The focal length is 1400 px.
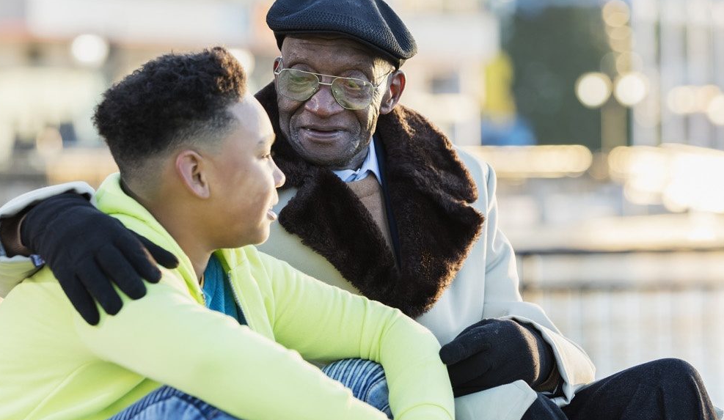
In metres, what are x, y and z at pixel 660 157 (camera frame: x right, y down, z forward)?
(6.95, -1.21, 32.66)

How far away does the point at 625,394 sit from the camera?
10.4ft

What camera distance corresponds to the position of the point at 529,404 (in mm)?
2946

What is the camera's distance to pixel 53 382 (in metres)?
2.58

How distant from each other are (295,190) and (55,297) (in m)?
1.04

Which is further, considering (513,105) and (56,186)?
(513,105)

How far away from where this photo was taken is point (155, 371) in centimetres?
246

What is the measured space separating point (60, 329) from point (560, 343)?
1.22m

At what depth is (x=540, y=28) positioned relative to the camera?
5318 cm

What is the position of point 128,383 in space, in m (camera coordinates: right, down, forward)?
(-0.45, 0.33, 2.66)

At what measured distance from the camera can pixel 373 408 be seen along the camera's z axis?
2.57 meters

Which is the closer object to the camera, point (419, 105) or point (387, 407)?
point (387, 407)

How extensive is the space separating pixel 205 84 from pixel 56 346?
56cm

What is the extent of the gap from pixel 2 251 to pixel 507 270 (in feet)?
4.98

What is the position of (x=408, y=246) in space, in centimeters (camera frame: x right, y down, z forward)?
(12, 9, 351)

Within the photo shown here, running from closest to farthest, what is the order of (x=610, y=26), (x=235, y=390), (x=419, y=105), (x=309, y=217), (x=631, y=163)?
(x=235, y=390) < (x=309, y=217) < (x=631, y=163) < (x=419, y=105) < (x=610, y=26)

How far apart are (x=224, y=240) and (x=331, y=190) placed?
789mm

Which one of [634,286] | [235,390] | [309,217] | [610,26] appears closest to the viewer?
[235,390]

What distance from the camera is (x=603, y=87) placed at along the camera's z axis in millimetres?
52236

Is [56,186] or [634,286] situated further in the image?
[634,286]

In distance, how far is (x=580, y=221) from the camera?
83.9 ft

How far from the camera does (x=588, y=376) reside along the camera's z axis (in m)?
3.35

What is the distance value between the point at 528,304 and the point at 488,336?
550 mm
